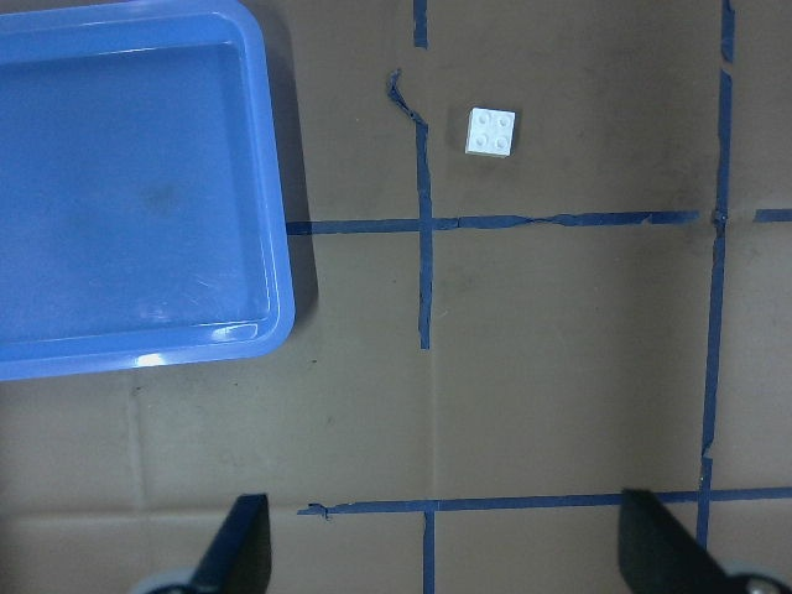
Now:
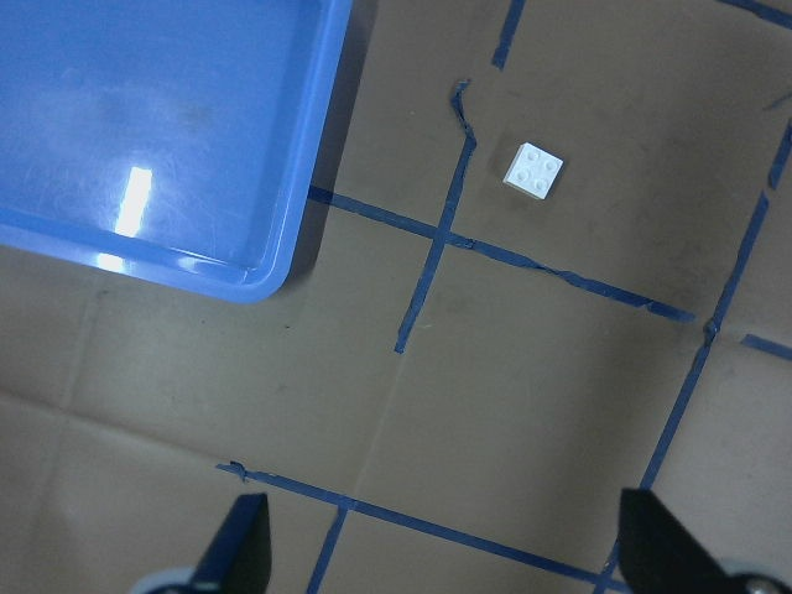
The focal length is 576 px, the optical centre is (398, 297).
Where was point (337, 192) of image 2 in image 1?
[314, 220]
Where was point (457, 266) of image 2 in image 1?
[451, 248]
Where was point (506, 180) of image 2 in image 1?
[468, 150]
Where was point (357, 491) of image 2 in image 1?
[436, 492]
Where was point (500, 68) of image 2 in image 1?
[425, 47]
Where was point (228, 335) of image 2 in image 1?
[263, 388]
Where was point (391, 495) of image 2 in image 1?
[469, 484]
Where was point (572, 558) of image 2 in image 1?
[664, 485]
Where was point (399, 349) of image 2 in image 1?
[425, 345]
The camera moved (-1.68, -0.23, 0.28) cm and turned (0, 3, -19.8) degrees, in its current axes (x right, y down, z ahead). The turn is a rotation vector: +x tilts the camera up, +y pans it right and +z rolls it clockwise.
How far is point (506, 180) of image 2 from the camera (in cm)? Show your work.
Same point in image 1: (468, 150)
Lens distortion: small
Without the rotation = (468, 150) rotated by (0, -3, 19.8) degrees = (483, 178)
Parallax in x = 483 - 506 = -23 px
Pixels from centre = 483 - 398 = 85 px
Depth = (focal length * move right - pixels from centre * move ahead) / parallax = (576 * (-1.68) - 85 * 0.28) / (-23) = (-967.68 - 23.8) / (-23) = -991.48 / (-23) = 43.1 cm
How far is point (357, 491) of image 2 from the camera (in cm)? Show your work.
Same point in image 1: (436, 492)
Lens distortion: small
Without the rotation = (436, 492) rotated by (0, -3, 19.8) degrees = (338, 488)
Parallax in x = 338 - 357 = -19 px
Pixels from centre = 338 - 398 = -60 px
Depth = (focal length * move right - pixels from centre * move ahead) / parallax = (576 * (-1.68) - (-60) * 0.28) / (-19) = (-967.68 - (-16.8)) / (-19) = -950.88 / (-19) = 50.0 cm
